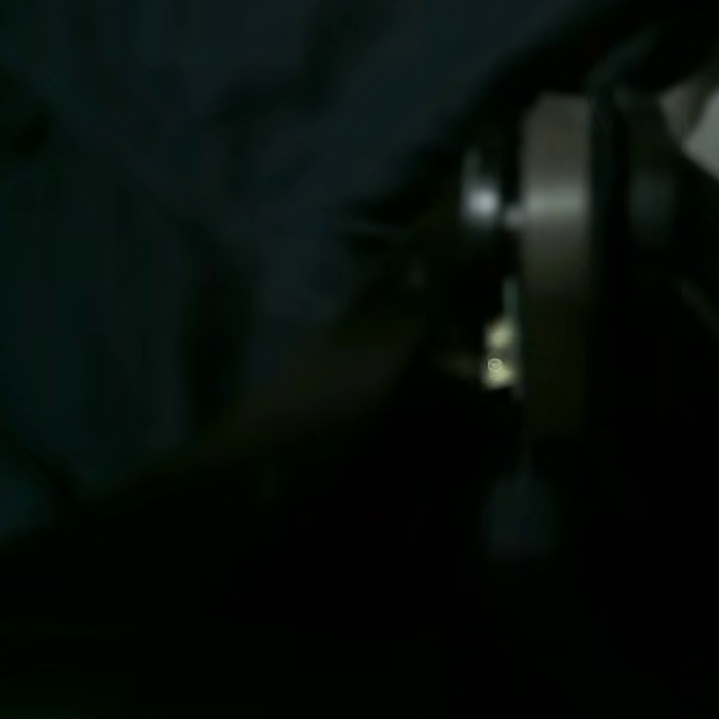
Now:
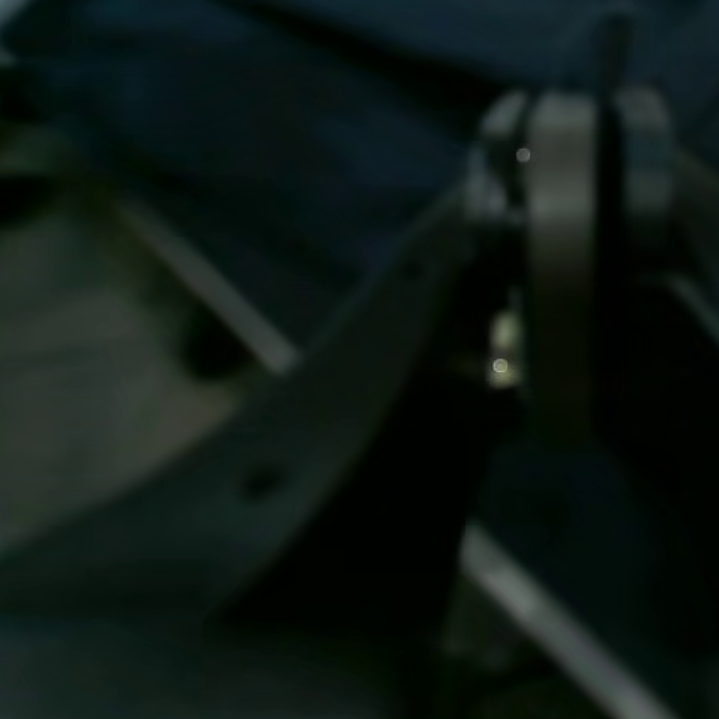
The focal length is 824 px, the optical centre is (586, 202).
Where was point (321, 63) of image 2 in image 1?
out of view
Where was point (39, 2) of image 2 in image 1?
out of view
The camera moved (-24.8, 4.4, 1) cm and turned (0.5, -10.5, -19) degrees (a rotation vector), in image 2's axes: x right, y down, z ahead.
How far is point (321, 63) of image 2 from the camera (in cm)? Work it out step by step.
In image 1: out of view, so can't triangulate
Depth by eye ≈ 32.0 cm
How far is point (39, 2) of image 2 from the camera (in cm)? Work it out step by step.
In image 1: out of view, so can't triangulate
Depth by eye ≈ 45.9 cm
